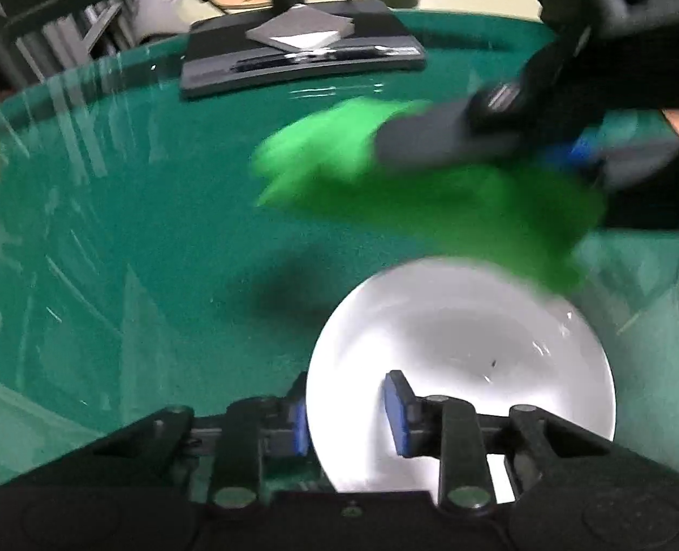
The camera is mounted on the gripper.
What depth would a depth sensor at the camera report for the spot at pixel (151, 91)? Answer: Somewhere near 0.331 metres.
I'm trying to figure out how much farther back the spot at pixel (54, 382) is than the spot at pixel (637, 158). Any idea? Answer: 0.062 metres behind.
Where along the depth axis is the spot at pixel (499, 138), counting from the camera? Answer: About 0.104 metres from the camera.
